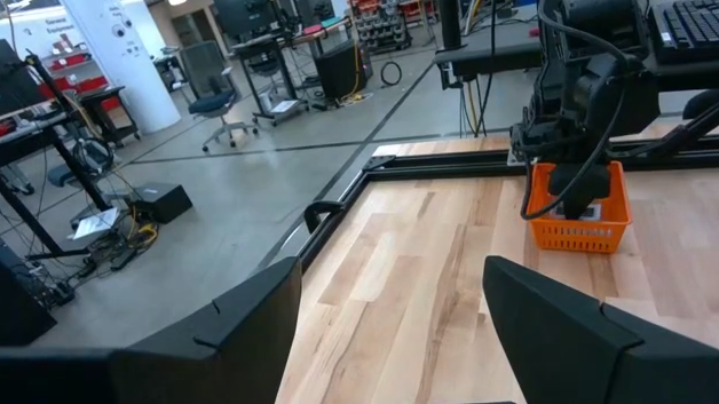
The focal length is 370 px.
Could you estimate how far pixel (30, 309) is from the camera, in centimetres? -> 211.9 centimetres
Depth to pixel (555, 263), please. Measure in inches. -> 18.3 inches
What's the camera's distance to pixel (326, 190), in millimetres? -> 2915 millimetres
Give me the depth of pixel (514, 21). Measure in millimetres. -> 1111 millimetres
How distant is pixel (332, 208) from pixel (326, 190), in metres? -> 2.227 metres
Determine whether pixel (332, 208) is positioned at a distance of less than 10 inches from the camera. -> Nope
